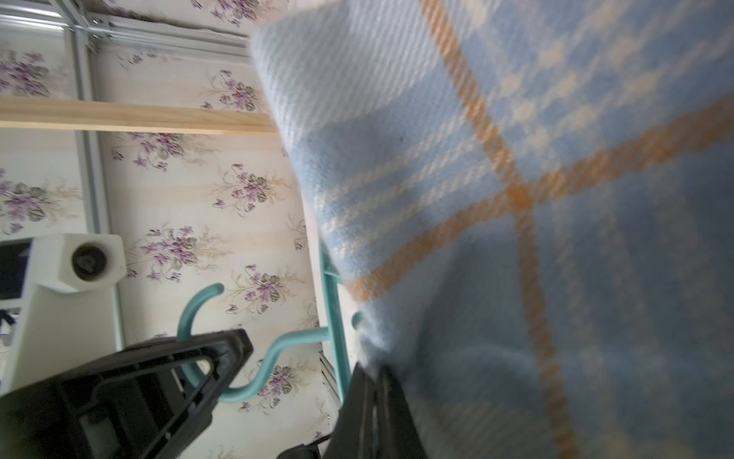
(1) quick check: point (190, 124) or point (65, 30) closer to cam?
Solution: point (190, 124)
(2) What's the camera's distance to point (106, 223), in millimetres? Digits only.
Solution: 490
(3) Compute the depth of point (312, 203) in camera coordinates. Use millimetres. Digits only.
Solution: 82
